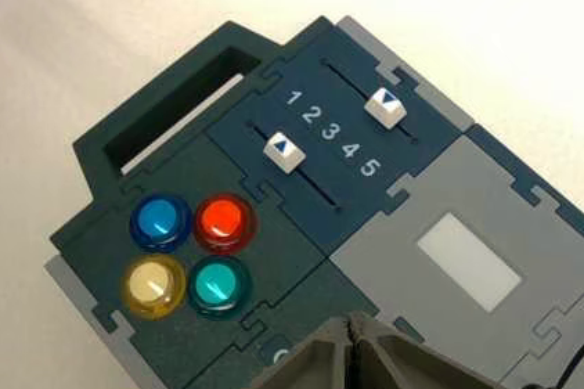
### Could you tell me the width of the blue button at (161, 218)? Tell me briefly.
Around 2.9 cm, I'd say.

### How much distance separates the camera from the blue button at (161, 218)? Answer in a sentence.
I'd estimate 29.7 cm.

